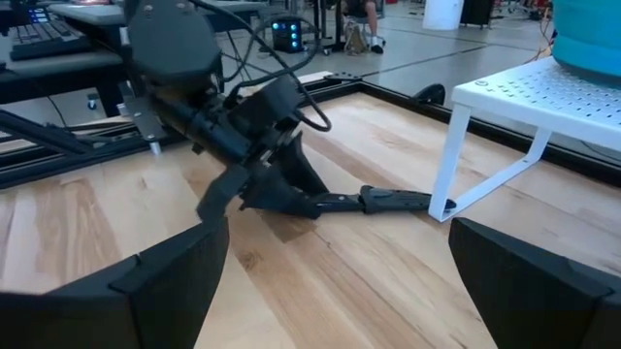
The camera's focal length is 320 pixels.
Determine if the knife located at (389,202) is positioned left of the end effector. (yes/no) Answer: No
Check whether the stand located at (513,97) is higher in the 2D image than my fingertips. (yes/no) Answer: Yes
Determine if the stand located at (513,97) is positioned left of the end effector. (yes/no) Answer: No
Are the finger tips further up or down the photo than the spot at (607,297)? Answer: Up
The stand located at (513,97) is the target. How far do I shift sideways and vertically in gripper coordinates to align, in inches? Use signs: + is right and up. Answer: [5.3, 1.2]
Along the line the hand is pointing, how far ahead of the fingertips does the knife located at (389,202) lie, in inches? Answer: 8.0
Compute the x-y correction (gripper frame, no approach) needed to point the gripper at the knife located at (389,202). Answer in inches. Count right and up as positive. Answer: [2.8, -3.3]
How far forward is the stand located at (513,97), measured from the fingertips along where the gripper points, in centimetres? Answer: 13.7
